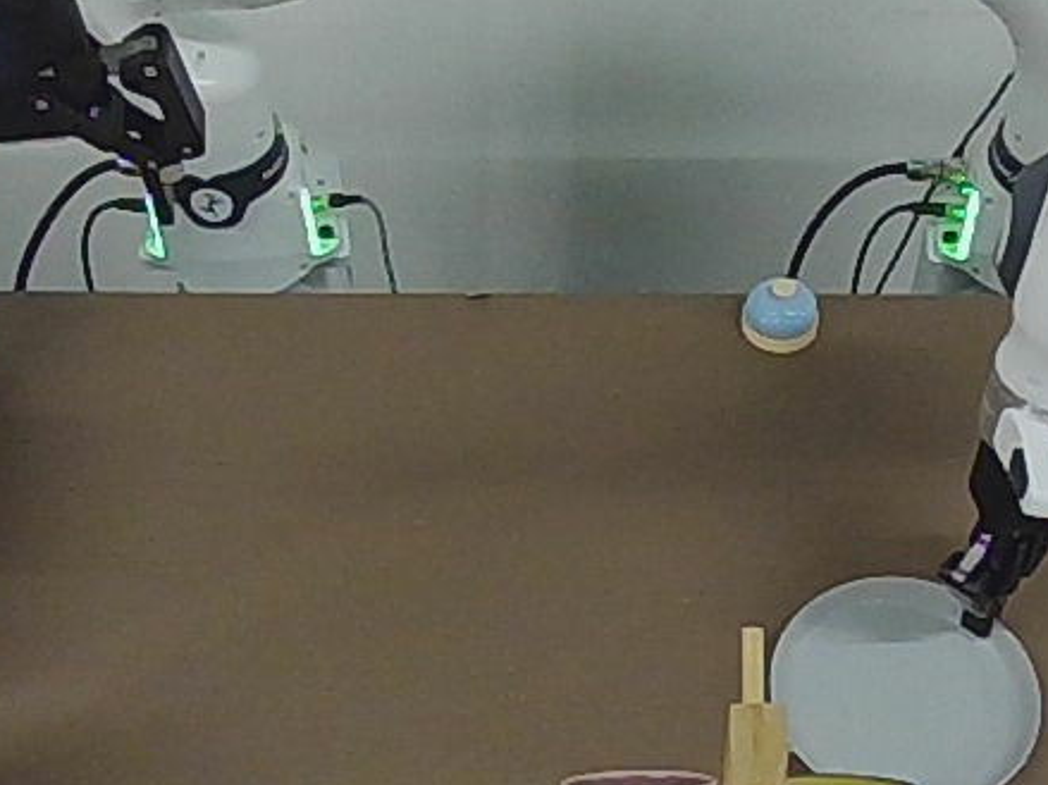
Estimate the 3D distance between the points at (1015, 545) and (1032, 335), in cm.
17.1
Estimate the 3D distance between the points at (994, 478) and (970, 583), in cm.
7.3
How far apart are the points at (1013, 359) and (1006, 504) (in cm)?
10.3
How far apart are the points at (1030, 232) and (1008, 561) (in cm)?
22.7
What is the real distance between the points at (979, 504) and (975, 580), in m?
0.051
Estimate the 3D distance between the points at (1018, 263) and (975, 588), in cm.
21.2
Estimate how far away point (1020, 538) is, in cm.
97.7
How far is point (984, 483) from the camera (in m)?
0.943
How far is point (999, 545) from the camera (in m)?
0.956
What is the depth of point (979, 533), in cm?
96.5
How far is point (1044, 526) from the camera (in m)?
0.939
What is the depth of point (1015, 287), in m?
0.897
